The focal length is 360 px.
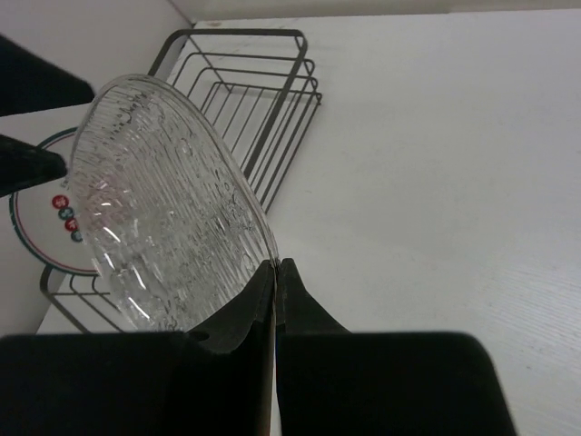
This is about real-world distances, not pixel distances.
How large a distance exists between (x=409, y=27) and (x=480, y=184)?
24.1cm

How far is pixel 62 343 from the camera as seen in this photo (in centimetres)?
3.3

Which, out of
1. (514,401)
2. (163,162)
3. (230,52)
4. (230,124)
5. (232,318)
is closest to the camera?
(232,318)

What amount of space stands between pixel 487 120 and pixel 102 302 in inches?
23.24

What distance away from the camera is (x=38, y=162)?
0.19m

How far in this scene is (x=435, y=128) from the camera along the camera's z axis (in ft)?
1.32

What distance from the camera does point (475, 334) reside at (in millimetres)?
323

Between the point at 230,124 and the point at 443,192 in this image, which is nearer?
the point at 443,192

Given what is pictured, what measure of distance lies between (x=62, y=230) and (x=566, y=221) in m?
0.55

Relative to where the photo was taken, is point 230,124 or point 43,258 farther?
point 230,124

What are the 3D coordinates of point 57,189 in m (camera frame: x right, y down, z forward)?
(-0.289, -0.039, 0.437)

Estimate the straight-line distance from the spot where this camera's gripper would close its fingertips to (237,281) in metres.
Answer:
0.03

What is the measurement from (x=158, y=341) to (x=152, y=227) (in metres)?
0.16

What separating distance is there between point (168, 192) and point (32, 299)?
2.109 ft

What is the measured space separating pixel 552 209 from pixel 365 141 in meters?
0.21

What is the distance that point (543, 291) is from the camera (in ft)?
1.02

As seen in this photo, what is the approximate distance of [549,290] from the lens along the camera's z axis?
0.31 m

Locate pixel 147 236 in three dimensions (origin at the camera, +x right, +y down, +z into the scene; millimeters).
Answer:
(-76, 8, 188)

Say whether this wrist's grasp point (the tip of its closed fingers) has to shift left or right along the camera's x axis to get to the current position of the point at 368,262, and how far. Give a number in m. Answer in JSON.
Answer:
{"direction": "right", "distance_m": 0.088}

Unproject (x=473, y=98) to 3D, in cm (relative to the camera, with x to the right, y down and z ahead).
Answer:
(20.1, -13.5, 39.4)

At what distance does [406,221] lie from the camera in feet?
1.26

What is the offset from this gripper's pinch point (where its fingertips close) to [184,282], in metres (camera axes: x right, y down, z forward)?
(-0.050, 0.013, 0.034)

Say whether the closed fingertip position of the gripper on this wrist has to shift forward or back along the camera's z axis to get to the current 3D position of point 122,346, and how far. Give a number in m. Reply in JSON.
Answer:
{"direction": "back", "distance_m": 0.116}

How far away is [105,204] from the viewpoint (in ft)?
0.64

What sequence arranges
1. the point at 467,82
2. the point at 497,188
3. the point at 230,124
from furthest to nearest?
the point at 230,124, the point at 467,82, the point at 497,188

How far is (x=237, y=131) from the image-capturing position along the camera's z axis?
54.4cm

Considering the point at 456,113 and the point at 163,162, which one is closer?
the point at 163,162
